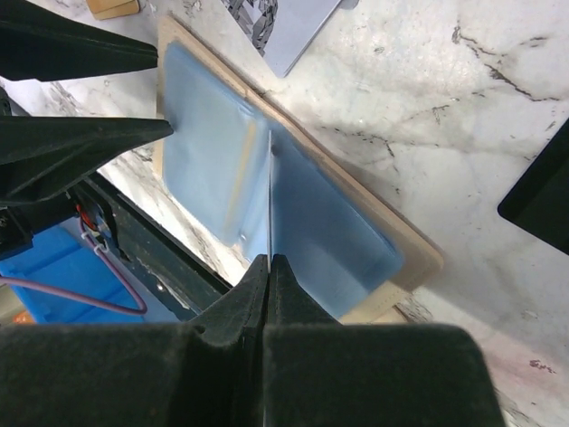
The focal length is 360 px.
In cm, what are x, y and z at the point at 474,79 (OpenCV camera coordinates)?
(4.9, -3.5, 9.1)

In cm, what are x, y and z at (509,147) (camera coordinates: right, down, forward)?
(6.0, -1.8, 9.3)

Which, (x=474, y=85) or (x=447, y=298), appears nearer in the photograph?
(x=474, y=85)

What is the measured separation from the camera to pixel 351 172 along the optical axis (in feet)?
0.442

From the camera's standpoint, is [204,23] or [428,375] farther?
[204,23]

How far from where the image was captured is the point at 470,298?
0.411 feet

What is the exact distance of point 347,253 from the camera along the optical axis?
15.0cm

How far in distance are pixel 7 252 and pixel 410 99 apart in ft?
1.463

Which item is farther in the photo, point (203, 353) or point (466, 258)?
point (466, 258)

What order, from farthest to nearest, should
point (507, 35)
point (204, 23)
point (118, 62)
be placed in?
point (118, 62) → point (204, 23) → point (507, 35)

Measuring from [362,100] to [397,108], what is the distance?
0.013 m

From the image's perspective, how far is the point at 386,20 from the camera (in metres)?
0.099

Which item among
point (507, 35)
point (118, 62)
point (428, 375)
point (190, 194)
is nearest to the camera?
point (428, 375)

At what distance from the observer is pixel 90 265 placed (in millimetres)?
547

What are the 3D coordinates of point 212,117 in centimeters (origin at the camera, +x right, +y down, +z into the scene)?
(-3.4, -4.5, 16.6)

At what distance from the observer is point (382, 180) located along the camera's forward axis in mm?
127

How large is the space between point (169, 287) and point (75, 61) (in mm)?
255

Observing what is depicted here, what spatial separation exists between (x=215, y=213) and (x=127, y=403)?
0.584 feet

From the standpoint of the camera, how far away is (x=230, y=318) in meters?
0.081

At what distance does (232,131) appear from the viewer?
0.162m

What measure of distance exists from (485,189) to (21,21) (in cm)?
17.7

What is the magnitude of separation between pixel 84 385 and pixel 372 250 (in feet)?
0.403

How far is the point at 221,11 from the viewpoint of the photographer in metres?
0.139
